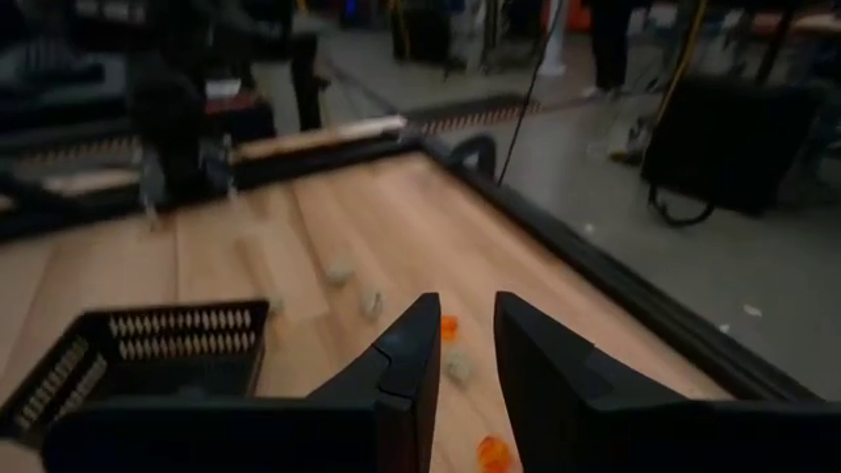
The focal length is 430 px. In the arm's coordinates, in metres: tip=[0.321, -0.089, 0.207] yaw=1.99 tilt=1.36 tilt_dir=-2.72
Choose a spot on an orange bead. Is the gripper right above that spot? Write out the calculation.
Orange bead: pixel (494, 452)
Spot straight below the gripper: below the image
Error right in the image: about 0.035 m
Error up in the image: about 0.086 m
Image right, in the arm's axes = (cos(yaw), sin(yaw)) = (cos(1.99), sin(1.99)) = (-0.407, 0.913)
Image up, in the arm's axes = (-sin(yaw), cos(yaw)) = (-0.913, -0.407)
Move = error right * image right + error up * image up = 0.035 * (-0.407, 0.913) + 0.086 * (-0.913, -0.407) = (-0.093, -0.003) m
Goal = tip + move = (0.321, -0.089) + (-0.093, -0.003) = (0.228, -0.092) m
Length of the move = sqrt((-0.093)^2 + (-0.003)^2) = 0.093 m
Lined up (within 0.02 m)? 0.093 >= 0.02, so no
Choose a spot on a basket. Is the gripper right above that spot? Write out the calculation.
Basket: pixel (167, 350)
Spot straight below the gripper: below the image
Error right in the image: about -0.234 m
Error up in the image: about 0.172 m
Image right, in the arm's axes = (cos(yaw), sin(yaw)) = (cos(1.99), sin(1.99)) = (-0.407, 0.913)
Image up, in the arm's axes = (-sin(yaw), cos(yaw)) = (-0.913, -0.407)
Move = error right * image right + error up * image up = -0.234 * (-0.407, 0.913) + 0.172 * (-0.913, -0.407) = (-0.062, -0.284) m
Goal = tip + move = (0.321, -0.089) + (-0.062, -0.284) = (0.259, -0.373) m
Length of the move = sqrt((-0.062)^2 + (-0.284)^2) = 0.291 m
Lined up (within 0.02 m)? 0.291 >= 0.02, so no
